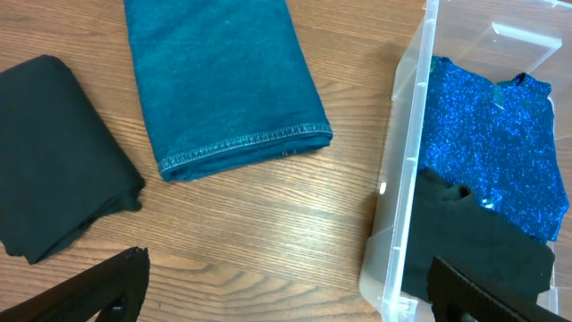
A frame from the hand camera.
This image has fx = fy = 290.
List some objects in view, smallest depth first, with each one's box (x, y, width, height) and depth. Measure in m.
- folded black cloth: [0, 55, 144, 209], 0.333 m
- dark green garment: [402, 171, 153, 131], 0.350 m
- shiny blue garment: [124, 0, 208, 182], 0.355 m
- shiny blue garment: [419, 57, 149, 184], 0.375 m

